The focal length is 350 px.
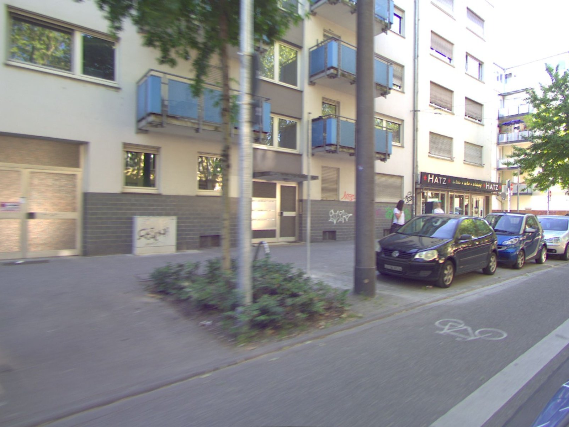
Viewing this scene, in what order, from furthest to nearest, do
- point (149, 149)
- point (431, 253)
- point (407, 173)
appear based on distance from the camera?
point (407, 173)
point (149, 149)
point (431, 253)

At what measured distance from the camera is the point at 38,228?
30.0 feet

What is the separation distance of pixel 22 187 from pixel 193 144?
4551 millimetres

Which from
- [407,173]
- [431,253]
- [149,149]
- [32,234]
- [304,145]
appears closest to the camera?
[431,253]

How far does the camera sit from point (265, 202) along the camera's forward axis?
13.1 meters

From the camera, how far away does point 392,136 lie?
15078 millimetres

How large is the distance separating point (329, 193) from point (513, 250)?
23.2 ft

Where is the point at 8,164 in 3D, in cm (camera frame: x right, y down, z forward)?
(-671, -114, 870)

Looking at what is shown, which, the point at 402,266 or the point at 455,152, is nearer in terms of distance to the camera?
the point at 402,266

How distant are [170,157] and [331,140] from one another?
569cm

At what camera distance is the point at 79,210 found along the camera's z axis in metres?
9.64

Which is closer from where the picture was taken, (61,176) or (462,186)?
(61,176)

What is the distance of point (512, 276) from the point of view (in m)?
8.57

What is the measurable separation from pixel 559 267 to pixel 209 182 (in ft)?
39.2

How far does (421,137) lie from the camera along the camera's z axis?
740 inches

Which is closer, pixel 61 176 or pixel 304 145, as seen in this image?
pixel 61 176

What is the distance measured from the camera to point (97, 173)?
9558 mm

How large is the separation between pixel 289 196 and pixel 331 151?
242 centimetres

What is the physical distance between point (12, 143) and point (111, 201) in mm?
2547

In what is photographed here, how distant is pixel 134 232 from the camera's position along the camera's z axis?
9996 mm

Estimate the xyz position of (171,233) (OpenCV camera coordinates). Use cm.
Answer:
(-333, 55, 1043)

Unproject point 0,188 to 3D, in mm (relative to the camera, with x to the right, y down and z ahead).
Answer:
(-6870, -598, 8671)

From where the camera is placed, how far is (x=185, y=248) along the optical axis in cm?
1103
